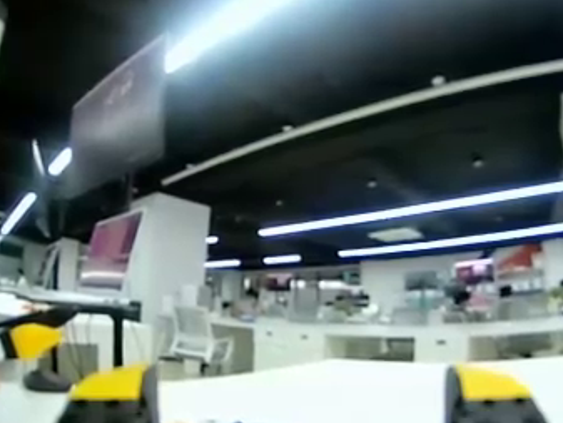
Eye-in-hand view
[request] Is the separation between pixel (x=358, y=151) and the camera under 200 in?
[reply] yes
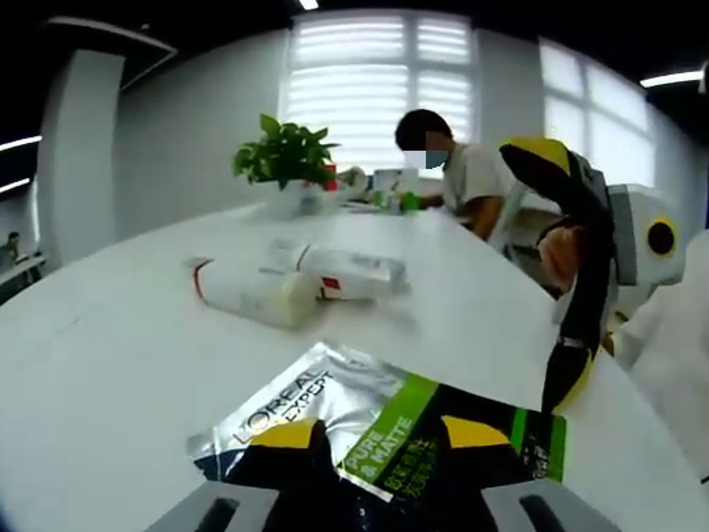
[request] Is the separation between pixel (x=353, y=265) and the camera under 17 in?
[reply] yes
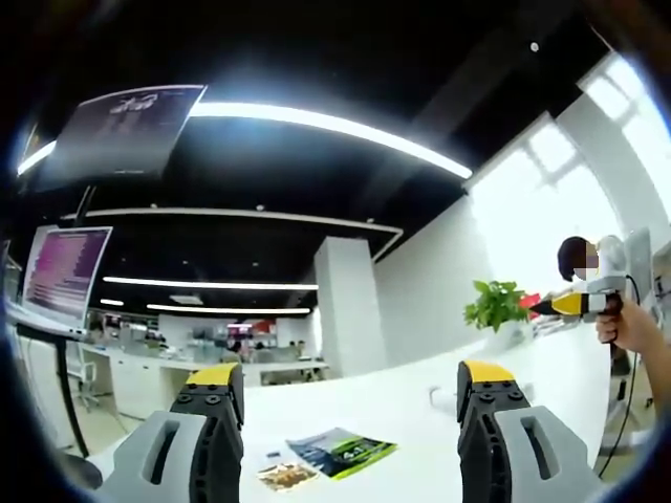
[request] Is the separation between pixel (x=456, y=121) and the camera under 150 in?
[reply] yes
